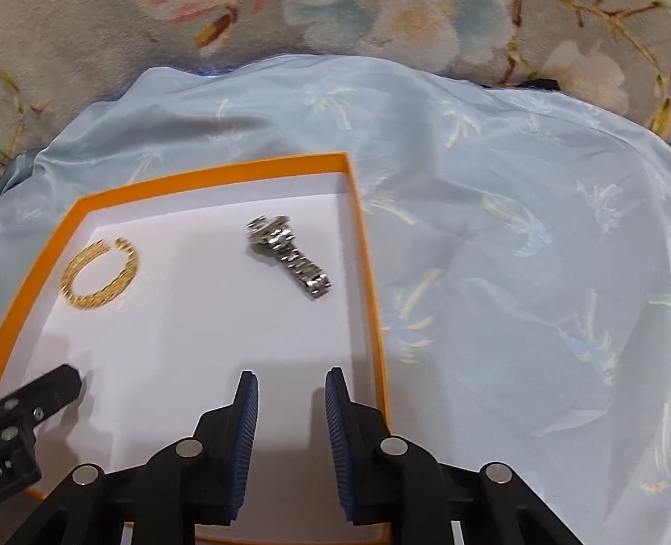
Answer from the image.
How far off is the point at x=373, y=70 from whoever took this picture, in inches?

9.8 in

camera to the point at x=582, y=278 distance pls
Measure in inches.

6.5 in

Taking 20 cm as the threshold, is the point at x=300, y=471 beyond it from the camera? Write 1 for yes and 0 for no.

0

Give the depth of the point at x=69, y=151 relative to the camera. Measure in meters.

0.279 m

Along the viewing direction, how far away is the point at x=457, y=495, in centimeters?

6.5 cm

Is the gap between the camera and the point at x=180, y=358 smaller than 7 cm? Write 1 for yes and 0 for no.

0

